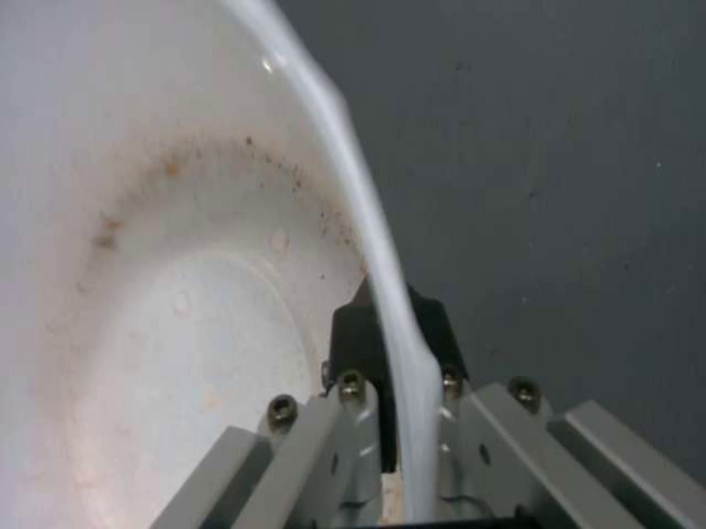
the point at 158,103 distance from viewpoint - 162 millimetres
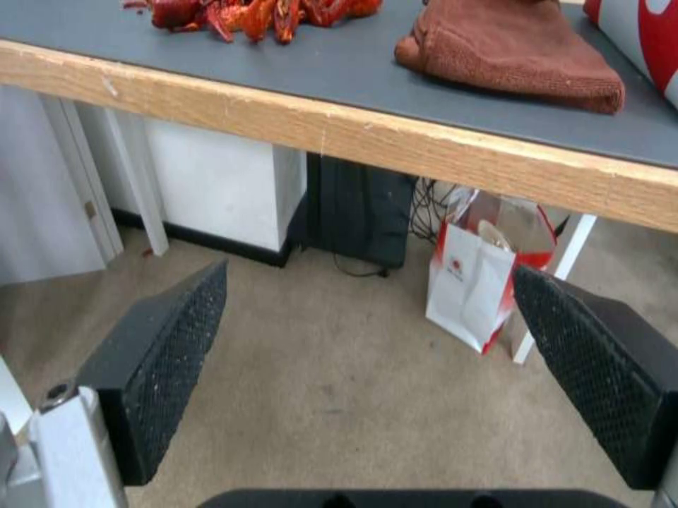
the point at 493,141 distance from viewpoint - 193 millimetres
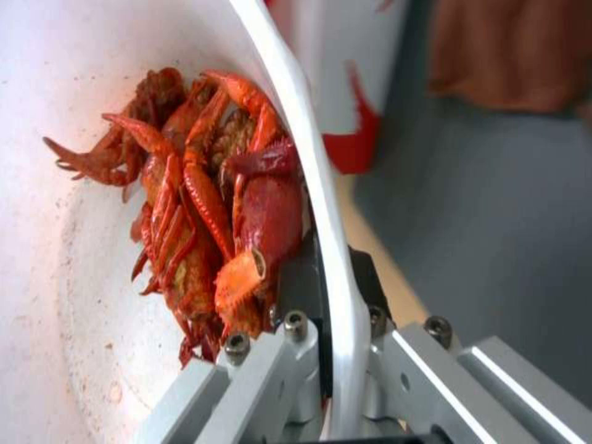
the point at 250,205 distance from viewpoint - 121 millimetres
